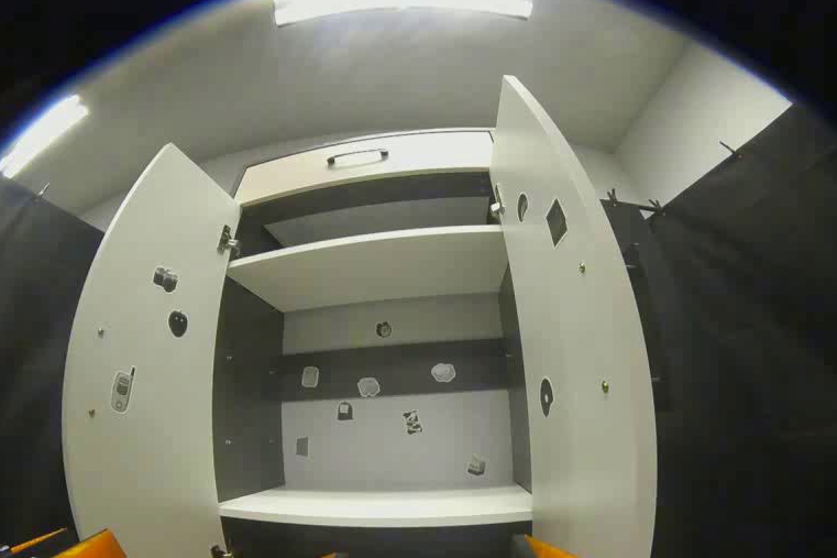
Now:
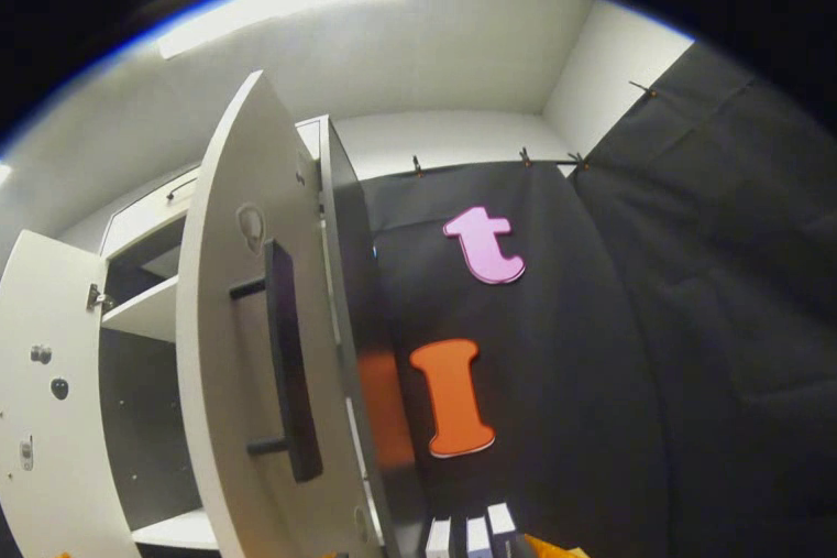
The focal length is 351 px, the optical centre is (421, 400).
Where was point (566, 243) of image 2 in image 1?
[645, 284]
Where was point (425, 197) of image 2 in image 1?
hidden
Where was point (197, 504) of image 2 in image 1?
[280, 481]
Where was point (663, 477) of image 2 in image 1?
[701, 495]
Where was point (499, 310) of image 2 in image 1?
hidden
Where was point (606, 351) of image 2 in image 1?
[669, 381]
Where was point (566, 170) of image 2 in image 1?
[646, 214]
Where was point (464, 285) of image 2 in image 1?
hidden
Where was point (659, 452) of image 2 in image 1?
[700, 473]
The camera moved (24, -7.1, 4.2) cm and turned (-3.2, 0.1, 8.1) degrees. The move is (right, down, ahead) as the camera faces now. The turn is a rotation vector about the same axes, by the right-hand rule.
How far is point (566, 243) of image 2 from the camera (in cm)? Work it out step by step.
In image 1: (645, 284)
Lens distortion: too large to triangulate
Depth: about 84.9 cm
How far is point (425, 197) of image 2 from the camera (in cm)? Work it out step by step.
In image 1: hidden, so can't triangulate
Depth: about 90.4 cm
